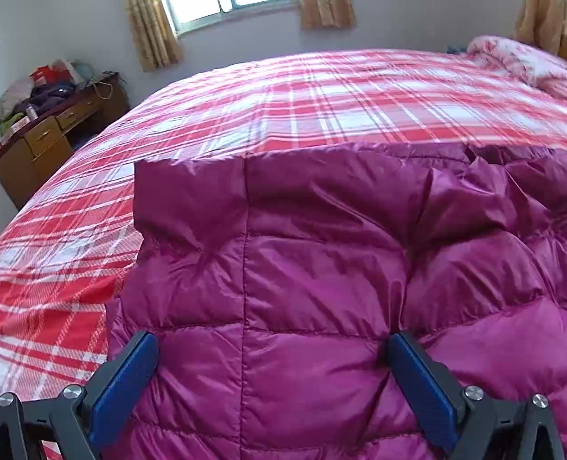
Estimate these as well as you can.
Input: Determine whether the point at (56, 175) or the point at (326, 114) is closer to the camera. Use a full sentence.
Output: Of the point at (56, 175) and the point at (326, 114), the one in front from the camera's view is the point at (326, 114).
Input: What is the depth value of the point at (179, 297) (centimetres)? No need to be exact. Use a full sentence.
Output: Relative to the camera, the point at (179, 297) sits at a depth of 11 centimetres.
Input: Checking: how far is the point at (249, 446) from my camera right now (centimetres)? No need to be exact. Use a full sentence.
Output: Looking through the camera, the point at (249, 446) is about 7 centimetres away.
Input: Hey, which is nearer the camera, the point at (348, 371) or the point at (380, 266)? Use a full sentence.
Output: When the point at (348, 371) and the point at (380, 266) are compared by distance to the camera, the closer is the point at (348, 371).
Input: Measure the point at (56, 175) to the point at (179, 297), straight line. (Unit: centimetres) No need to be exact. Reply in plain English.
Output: Straight-line distance, the point at (56, 175) to the point at (179, 297): 65 centimetres.
